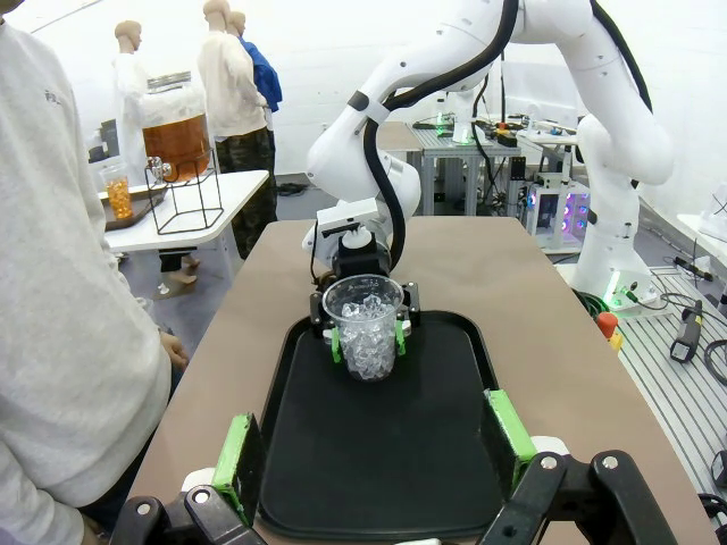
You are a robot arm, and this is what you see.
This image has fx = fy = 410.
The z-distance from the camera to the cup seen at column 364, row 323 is 0.431 metres.
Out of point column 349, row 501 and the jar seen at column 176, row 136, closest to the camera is point column 349, row 501.
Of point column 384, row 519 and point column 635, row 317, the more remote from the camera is point column 635, row 317.
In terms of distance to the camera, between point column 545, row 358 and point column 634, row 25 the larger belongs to point column 634, row 25.
